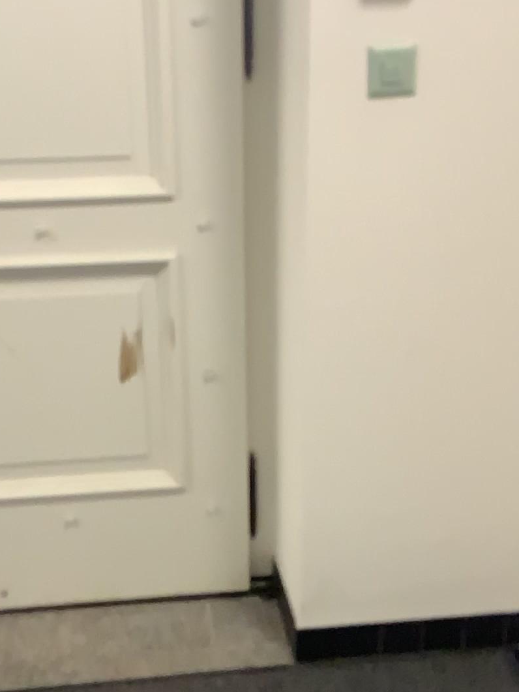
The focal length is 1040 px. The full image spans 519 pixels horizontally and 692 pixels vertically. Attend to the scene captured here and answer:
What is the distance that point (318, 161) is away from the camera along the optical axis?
6.40 ft

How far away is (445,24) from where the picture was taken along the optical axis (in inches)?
74.5

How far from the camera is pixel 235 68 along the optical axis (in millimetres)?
2146

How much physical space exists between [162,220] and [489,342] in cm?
73

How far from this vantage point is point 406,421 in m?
2.15

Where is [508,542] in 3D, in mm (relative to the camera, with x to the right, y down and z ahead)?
(553, 436, 2291)

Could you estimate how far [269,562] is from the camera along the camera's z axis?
8.25 feet

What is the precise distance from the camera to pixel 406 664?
2307 millimetres

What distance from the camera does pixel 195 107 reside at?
2.15 meters

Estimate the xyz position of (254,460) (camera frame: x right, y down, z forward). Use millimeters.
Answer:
(-11, 270, 2449)

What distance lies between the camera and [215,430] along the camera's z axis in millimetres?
2412

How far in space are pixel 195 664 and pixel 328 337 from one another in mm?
832

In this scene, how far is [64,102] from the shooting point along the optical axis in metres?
2.13

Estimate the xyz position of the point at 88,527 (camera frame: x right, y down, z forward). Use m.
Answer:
(-0.41, 0.44, 2.46)
